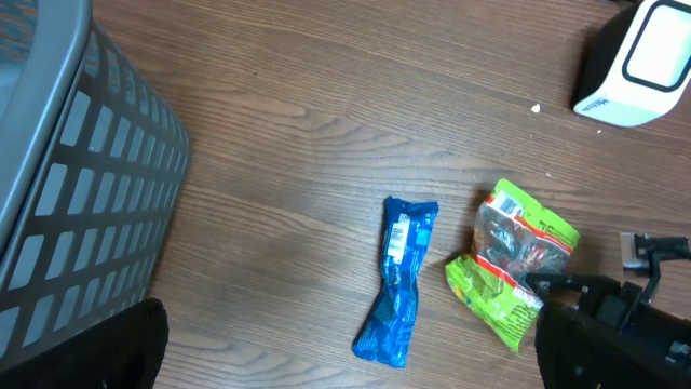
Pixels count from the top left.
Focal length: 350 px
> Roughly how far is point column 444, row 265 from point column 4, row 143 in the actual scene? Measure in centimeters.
39.4 centimeters
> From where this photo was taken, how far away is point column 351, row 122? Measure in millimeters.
420 millimeters
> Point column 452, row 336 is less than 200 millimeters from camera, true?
no
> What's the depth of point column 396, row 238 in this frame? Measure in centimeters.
38.9 centimeters
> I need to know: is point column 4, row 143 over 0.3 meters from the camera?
no
